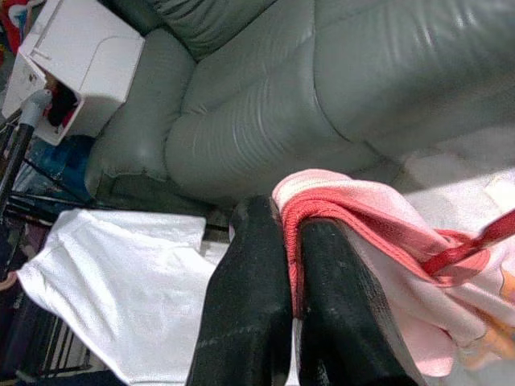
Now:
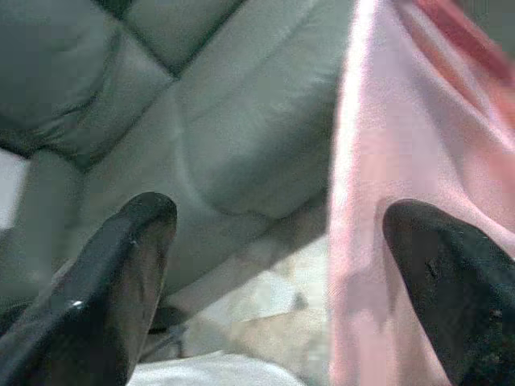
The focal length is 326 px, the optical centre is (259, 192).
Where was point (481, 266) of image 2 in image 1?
on the gripper
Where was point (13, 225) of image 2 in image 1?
[125, 100]
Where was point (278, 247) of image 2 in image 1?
hidden
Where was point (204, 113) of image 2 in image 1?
[347, 16]
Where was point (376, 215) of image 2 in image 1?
moved
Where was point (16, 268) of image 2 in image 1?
[126, 143]
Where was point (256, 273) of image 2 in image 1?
hidden
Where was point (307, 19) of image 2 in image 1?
out of view
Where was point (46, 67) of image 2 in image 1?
out of view
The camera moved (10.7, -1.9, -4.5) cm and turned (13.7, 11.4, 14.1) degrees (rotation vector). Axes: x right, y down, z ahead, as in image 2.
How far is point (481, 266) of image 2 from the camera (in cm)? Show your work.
In image 1: it moves with the camera, so can't triangulate
Depth ≈ 6.2 cm
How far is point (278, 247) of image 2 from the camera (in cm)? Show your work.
In image 1: hidden, so can't triangulate
Depth ≈ 102.3 cm
